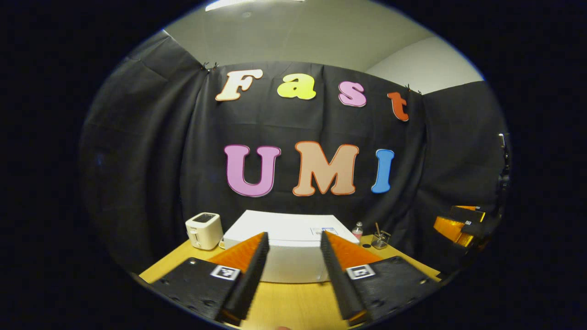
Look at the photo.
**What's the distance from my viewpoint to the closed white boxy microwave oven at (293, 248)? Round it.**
35 centimeters

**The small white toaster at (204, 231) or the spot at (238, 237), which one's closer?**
the spot at (238, 237)

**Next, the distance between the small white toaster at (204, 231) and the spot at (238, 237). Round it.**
29 centimeters

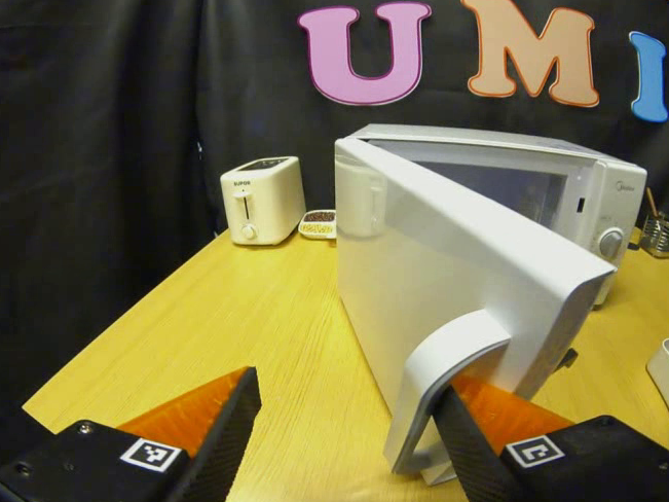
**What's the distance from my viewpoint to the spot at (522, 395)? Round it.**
11 centimeters

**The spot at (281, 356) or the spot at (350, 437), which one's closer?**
the spot at (350, 437)

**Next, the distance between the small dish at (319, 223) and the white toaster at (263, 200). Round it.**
14 centimeters

